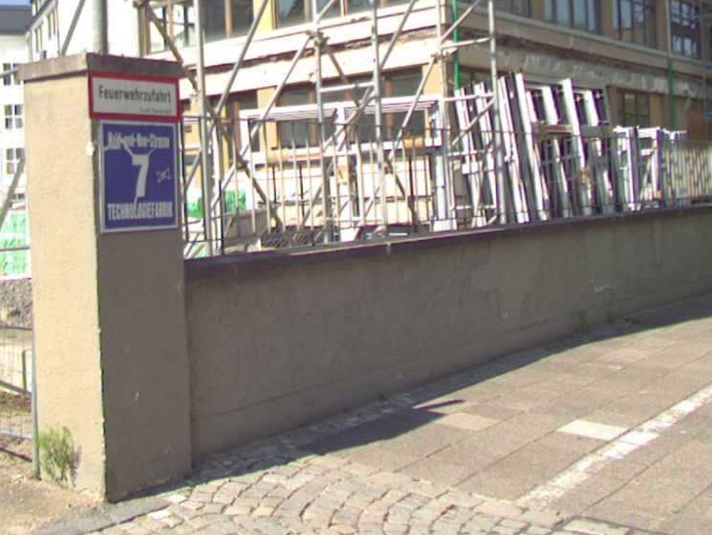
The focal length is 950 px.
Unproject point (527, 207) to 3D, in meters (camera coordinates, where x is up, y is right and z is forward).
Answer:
(0.50, 1.36, 8.21)

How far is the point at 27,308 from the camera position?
9.85 meters

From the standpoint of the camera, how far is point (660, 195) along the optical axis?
10.9 m

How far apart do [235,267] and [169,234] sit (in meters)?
0.57

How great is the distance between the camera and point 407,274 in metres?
6.41

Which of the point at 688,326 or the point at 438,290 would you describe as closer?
the point at 438,290

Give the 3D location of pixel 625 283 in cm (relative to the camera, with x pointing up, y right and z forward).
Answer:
(-11, 243, 955)

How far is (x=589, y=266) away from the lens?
351 inches

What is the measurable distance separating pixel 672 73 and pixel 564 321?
116ft

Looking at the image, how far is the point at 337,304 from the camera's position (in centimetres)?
574

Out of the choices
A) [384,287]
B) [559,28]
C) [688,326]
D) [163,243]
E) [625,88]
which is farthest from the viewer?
[625,88]

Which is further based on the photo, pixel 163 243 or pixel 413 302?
pixel 413 302

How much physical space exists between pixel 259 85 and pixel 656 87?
17612 millimetres

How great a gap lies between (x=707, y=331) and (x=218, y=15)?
30787 mm

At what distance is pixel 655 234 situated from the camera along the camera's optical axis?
10322mm

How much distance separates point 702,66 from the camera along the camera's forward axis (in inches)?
1680

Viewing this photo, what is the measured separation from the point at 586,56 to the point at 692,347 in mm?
27332

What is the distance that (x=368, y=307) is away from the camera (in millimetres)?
5998

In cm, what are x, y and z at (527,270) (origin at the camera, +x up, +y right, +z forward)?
(-1, 129, 785)

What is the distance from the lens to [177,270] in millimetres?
4413

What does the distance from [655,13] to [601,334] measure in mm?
34438

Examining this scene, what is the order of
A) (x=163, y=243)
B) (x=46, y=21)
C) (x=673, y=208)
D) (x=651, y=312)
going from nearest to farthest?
1. (x=163, y=243)
2. (x=651, y=312)
3. (x=673, y=208)
4. (x=46, y=21)
